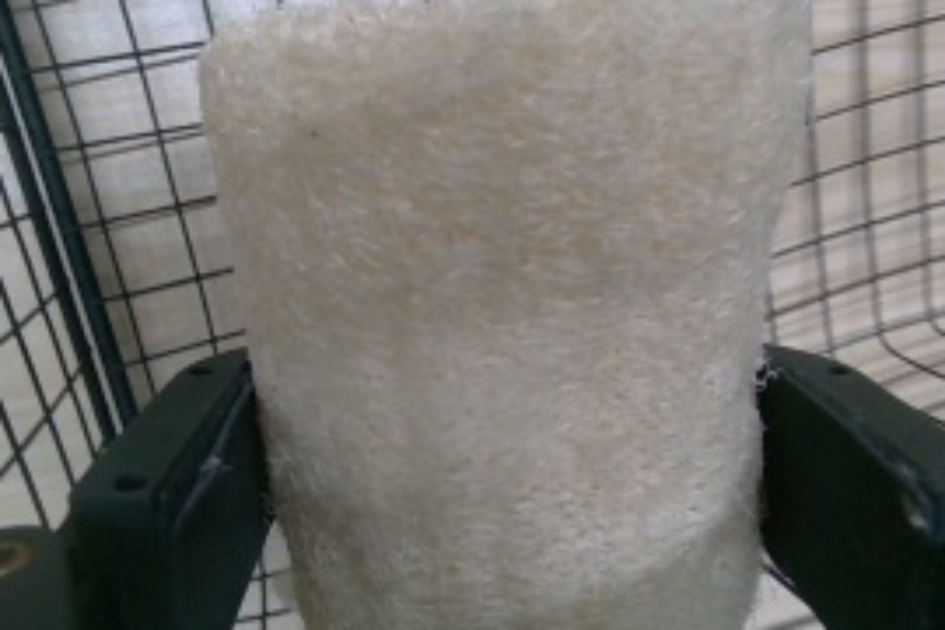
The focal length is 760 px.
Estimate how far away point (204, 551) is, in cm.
7.3
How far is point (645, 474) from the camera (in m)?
0.072
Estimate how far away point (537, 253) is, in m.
0.062
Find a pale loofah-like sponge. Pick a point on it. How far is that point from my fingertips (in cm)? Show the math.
Where the fingertips would meet: pixel (502, 400), depth ≈ 11.4 cm
Pale loofah-like sponge: pixel (498, 351), depth ≈ 6.6 cm
Ahead = object depth - fingertip depth = 6.6 - 11.4 = -4.8 cm
Right of the fingertips ≈ -0.4 cm
Down from the fingertips ≈ -0.7 cm
Straight-line distance = sqrt(ahead^2 + right^2 + down^2) = sqrt((-4.8)^2 + (-0.4)^2 + (-0.7)^2) = 4.9 cm
